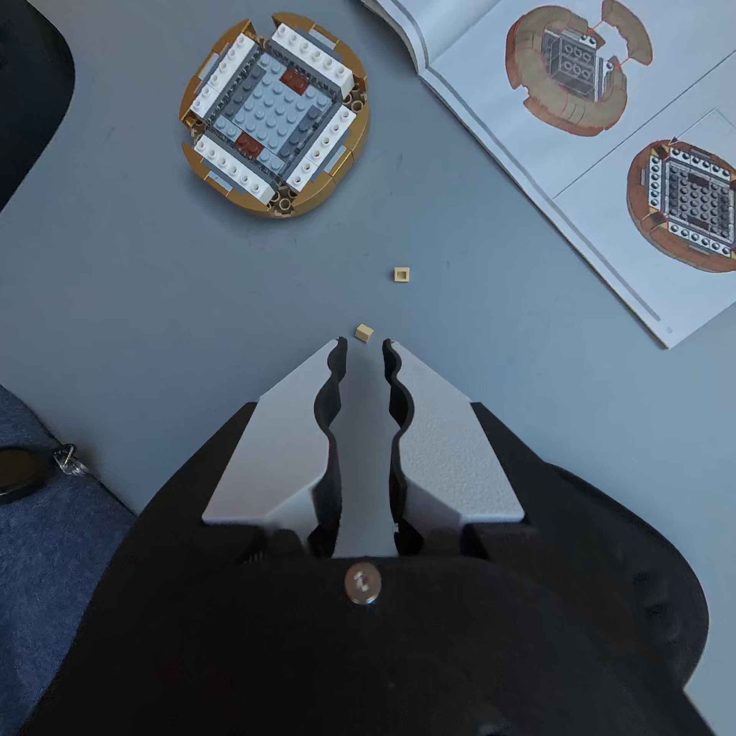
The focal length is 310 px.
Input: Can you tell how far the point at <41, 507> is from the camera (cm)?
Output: About 15.3 cm
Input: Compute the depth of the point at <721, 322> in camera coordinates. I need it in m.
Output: About 0.152 m
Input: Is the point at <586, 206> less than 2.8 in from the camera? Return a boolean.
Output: False
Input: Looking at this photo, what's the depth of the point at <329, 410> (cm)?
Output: About 10.8 cm
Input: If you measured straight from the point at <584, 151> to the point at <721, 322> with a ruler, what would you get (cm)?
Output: About 10.9 cm
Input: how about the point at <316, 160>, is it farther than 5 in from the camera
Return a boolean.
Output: True
